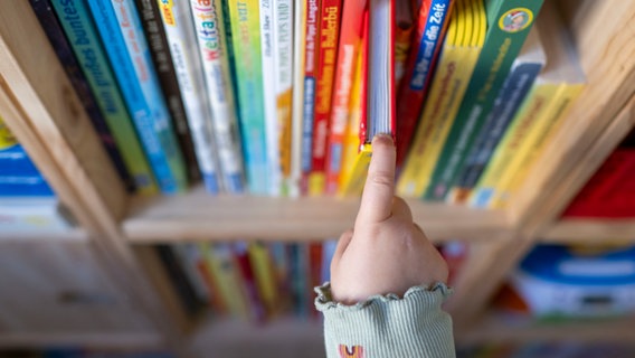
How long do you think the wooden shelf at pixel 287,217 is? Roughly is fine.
Approx. 37 cm

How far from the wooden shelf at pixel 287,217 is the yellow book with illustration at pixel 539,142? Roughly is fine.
Approx. 25 cm

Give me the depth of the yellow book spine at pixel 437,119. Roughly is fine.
Approx. 80 cm

